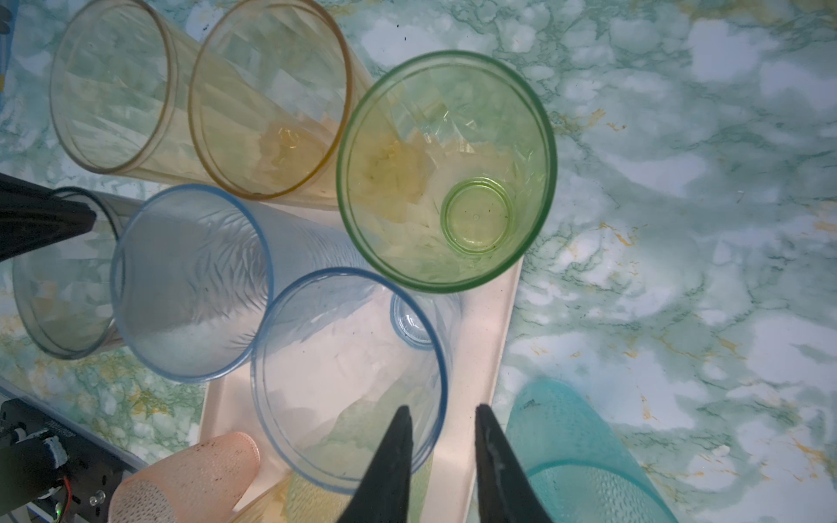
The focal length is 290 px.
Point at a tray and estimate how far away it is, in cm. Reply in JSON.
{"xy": [489, 300], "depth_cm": 24.3}
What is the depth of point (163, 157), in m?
0.150
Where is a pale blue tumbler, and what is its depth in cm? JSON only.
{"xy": [588, 480], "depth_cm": 12.3}
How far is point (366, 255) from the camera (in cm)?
11.4
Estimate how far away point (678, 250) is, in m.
0.217
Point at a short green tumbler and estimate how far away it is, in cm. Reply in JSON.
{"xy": [460, 204], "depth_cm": 24.5}
